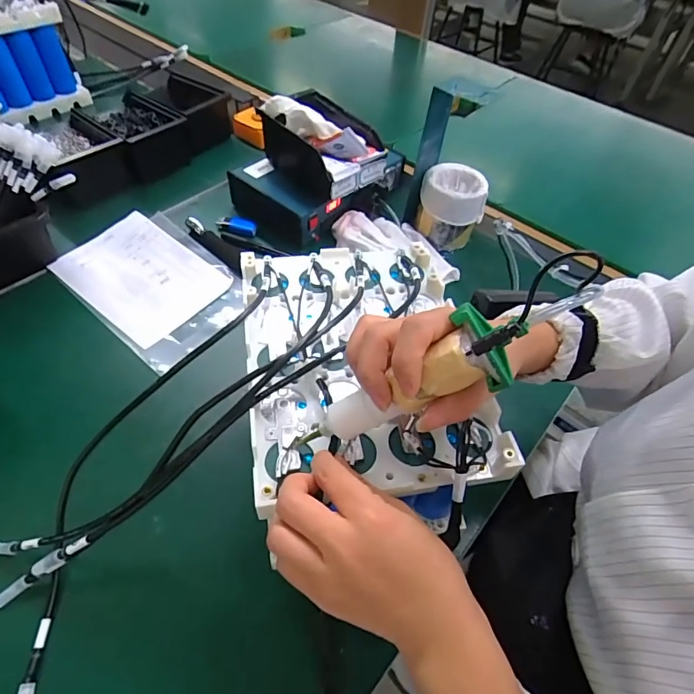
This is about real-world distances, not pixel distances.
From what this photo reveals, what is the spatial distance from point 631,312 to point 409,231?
14.74 inches

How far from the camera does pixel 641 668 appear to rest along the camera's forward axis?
199 millimetres

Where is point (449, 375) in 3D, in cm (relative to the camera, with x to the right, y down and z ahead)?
(5.3, 1.5, 22.9)

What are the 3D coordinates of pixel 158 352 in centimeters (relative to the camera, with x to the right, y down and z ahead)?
(-22.3, 0.7, 52.5)

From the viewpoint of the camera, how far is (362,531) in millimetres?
229

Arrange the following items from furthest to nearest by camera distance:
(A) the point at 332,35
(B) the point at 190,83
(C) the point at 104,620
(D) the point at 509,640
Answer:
(A) the point at 332,35 > (B) the point at 190,83 > (C) the point at 104,620 > (D) the point at 509,640

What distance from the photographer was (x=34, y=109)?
0.815m

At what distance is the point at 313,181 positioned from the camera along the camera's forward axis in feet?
2.216

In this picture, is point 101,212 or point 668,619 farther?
point 101,212

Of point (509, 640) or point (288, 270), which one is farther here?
point (288, 270)

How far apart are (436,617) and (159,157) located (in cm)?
75.2

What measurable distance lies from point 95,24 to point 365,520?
1.383m

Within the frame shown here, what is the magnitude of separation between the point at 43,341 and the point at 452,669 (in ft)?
1.909

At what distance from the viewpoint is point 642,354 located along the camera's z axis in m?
0.319

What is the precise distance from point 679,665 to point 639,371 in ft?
0.646

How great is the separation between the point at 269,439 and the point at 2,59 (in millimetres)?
868

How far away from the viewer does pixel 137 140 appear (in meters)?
0.668

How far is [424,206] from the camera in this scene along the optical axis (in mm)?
631

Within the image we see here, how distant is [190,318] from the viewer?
55.9 cm

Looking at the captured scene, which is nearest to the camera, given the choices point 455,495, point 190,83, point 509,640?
point 455,495

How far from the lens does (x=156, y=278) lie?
0.603 meters

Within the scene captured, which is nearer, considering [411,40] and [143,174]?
[143,174]

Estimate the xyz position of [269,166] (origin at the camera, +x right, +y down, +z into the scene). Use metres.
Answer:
(-0.117, -0.273, 0.671)
